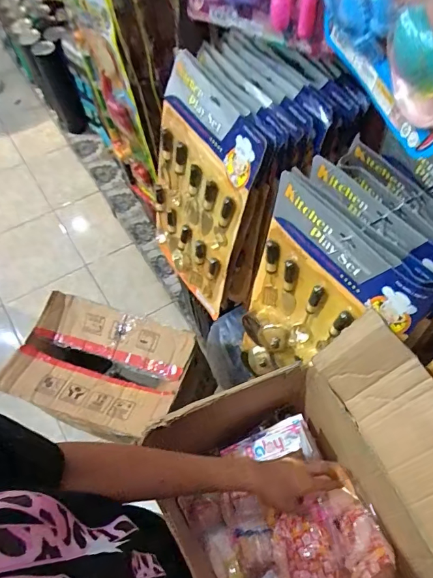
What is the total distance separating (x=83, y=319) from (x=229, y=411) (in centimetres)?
61.0

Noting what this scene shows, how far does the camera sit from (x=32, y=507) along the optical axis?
11.96 inches

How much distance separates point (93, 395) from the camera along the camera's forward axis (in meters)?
1.071

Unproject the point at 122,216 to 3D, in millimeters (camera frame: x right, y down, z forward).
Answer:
(-453, -342, 2177)

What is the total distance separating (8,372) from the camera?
42.09 inches

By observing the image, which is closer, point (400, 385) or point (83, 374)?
point (400, 385)

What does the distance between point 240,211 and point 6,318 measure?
5.560 ft

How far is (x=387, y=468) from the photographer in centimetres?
53.7

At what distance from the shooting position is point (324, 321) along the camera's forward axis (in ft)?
2.169

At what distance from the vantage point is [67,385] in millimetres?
1082

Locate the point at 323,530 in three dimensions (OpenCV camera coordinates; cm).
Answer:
(18.7, 42.5, 63.3)

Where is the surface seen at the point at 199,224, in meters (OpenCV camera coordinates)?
(-0.029, -0.126, 0.877)

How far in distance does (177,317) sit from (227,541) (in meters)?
1.237

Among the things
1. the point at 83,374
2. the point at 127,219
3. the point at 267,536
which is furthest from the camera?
the point at 127,219

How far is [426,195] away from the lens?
21.56 inches

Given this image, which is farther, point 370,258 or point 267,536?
point 267,536

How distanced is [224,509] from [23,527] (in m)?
0.546

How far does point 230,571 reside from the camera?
66.2cm

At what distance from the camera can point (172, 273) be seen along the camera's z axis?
1.903 m

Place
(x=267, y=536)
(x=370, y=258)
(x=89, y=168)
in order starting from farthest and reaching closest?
(x=89, y=168) > (x=267, y=536) > (x=370, y=258)

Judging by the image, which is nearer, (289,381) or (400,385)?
(400,385)

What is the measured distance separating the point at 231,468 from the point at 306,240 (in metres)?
0.346

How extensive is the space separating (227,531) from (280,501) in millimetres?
250
